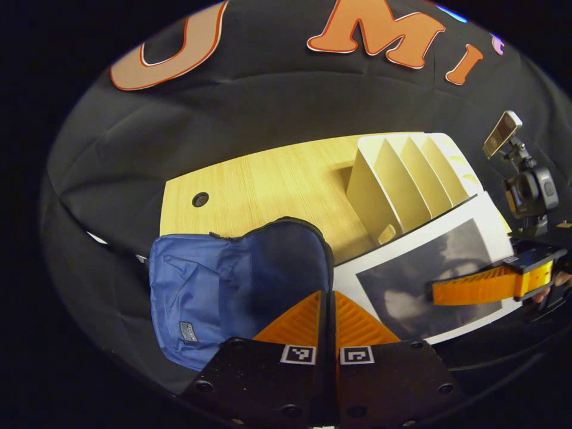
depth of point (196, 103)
Roughly 351 mm.

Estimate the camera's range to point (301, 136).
Roughly 599 mm.

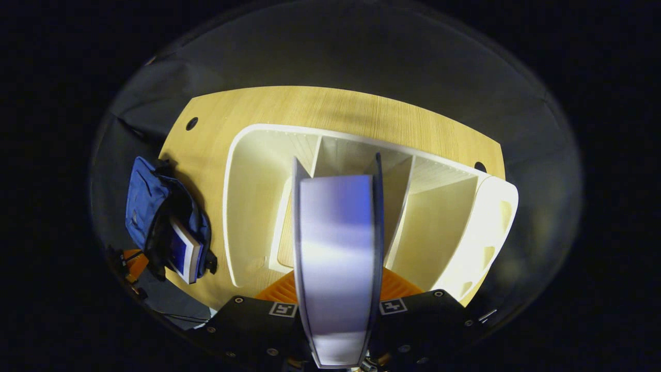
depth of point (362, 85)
Roughly 282 mm.

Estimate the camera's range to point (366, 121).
Roughly 311 mm.

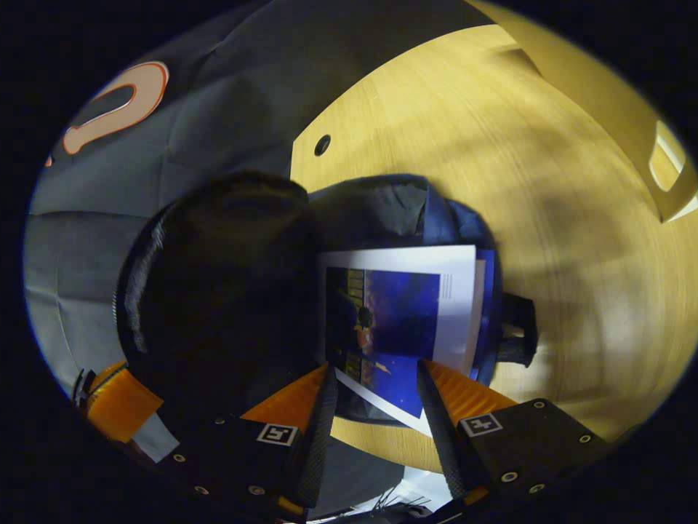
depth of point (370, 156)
Roughly 338 mm.

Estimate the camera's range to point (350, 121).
Roughly 386 mm.

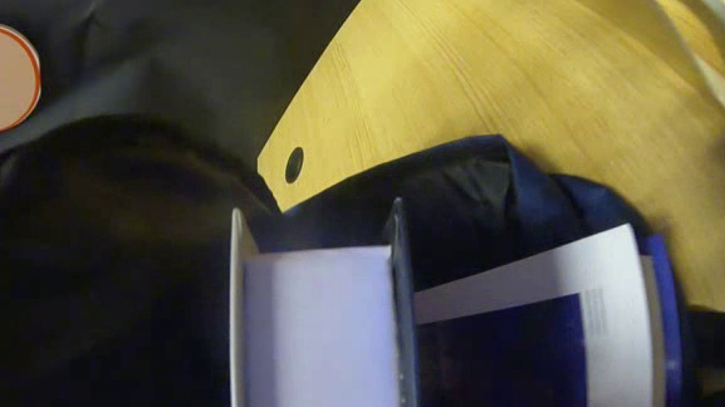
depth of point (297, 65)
Roughly 554 mm.

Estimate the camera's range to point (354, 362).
Roughly 84 mm.

